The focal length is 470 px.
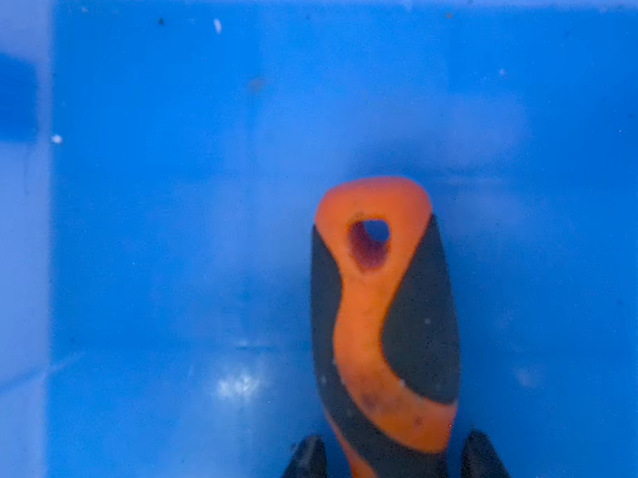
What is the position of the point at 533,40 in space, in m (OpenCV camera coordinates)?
(0.044, -0.038, 0.087)

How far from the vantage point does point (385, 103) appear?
0.094 metres

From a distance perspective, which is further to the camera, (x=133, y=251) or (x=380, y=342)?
(x=133, y=251)

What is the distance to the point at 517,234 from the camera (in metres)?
0.092

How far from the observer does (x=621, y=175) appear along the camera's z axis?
8.7 centimetres

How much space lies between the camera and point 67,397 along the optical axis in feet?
0.365

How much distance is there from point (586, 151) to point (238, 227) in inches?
2.90

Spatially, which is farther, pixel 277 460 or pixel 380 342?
pixel 277 460

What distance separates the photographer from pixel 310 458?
89 millimetres

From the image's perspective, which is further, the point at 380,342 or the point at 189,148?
the point at 189,148

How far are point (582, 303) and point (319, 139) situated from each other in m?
0.064

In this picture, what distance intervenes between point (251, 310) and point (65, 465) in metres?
0.049

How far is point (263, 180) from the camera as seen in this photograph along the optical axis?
100mm

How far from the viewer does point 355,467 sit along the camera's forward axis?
83 mm

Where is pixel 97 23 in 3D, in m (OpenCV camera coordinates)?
(-0.044, -0.041, 0.101)

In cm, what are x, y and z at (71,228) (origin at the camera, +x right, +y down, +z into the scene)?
(-5.0, -0.3, 10.7)

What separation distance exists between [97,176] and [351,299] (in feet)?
0.203

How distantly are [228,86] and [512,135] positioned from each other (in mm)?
59

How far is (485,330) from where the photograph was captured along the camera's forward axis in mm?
96

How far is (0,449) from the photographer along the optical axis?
101 millimetres
